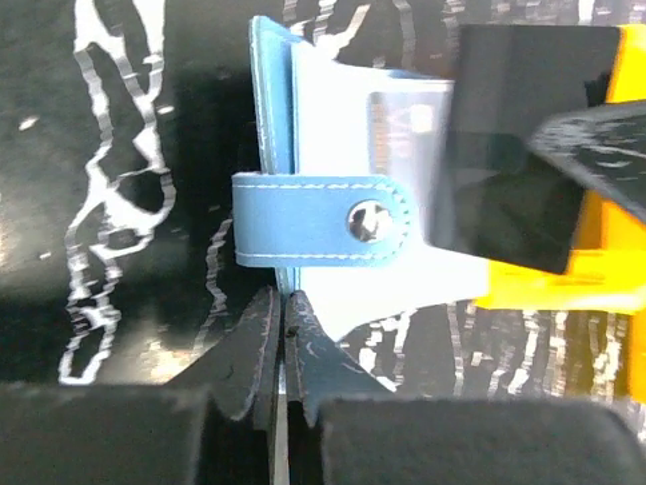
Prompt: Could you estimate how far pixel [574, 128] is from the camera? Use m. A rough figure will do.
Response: 0.18 meters.

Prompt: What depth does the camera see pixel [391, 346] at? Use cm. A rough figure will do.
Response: 24 centimeters.

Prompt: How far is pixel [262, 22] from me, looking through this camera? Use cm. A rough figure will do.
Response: 14 centimeters.

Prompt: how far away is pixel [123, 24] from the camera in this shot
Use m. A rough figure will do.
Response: 0.14 meters.

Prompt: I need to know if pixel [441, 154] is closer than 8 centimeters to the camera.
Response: No.

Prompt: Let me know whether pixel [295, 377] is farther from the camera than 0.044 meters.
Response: Yes.

